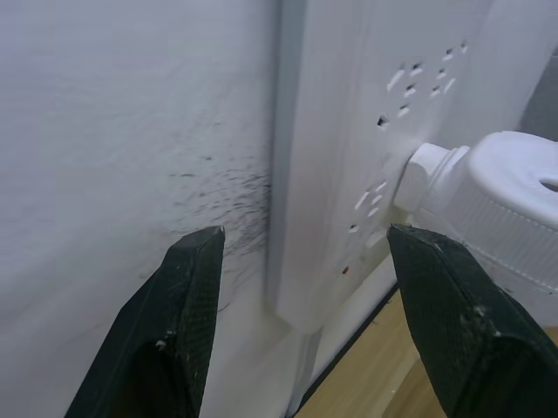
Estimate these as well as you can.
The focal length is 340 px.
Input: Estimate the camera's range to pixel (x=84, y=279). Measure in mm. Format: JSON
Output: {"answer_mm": 89}
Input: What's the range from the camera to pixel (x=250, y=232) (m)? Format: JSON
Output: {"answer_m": 0.128}
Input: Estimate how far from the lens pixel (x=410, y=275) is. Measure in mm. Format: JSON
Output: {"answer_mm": 84}
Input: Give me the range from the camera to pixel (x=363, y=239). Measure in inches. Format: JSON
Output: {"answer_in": 6.0}
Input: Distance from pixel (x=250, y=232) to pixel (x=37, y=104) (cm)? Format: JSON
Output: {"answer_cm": 7.8}
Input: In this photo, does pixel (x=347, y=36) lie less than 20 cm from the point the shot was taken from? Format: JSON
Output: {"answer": true}
